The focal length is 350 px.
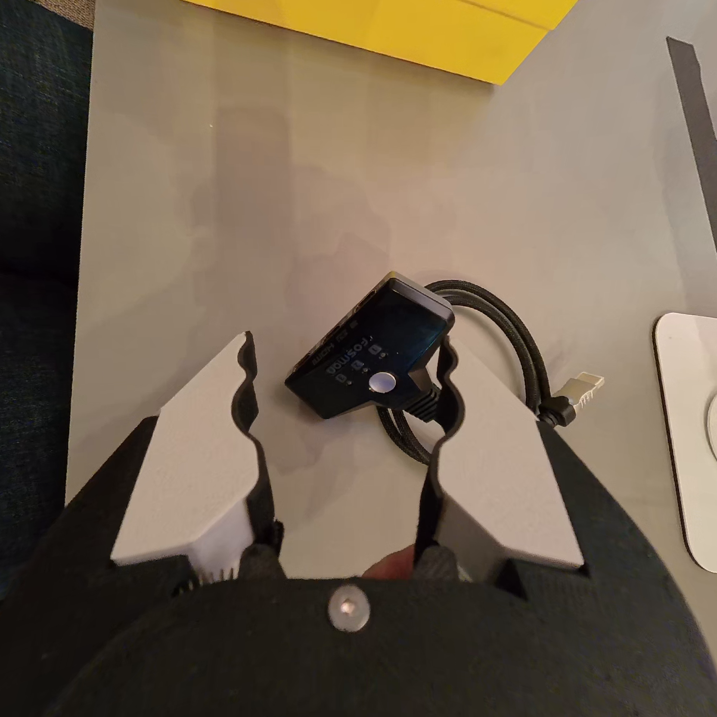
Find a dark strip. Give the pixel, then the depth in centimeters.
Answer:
(703,158), 41.5 centimeters

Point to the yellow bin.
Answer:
(381, 14)

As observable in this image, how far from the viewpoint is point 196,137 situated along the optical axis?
0.229 metres

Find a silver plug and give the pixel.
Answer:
(587, 381)

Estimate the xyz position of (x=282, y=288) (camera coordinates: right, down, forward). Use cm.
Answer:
(-5.1, -4.6, 22.8)

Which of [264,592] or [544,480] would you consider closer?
[264,592]

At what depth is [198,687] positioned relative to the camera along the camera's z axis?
1.58 inches

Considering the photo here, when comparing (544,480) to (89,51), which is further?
(89,51)

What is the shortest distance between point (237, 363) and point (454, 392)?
0.221 feet

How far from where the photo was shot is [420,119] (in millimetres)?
293

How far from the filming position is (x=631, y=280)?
13.27 inches

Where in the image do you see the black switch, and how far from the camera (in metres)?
(381,350), 0.175 metres

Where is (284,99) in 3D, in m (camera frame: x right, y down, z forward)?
(-0.054, -0.187, 0.256)

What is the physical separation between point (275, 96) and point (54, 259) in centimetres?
20.3

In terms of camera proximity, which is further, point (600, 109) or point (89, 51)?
point (600, 109)

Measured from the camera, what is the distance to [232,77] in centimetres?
24.5

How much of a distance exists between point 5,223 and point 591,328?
1.479 ft

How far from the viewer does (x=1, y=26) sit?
0.221 metres

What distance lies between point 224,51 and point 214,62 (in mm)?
13

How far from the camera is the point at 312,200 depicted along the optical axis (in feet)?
0.811

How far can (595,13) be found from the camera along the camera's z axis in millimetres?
402
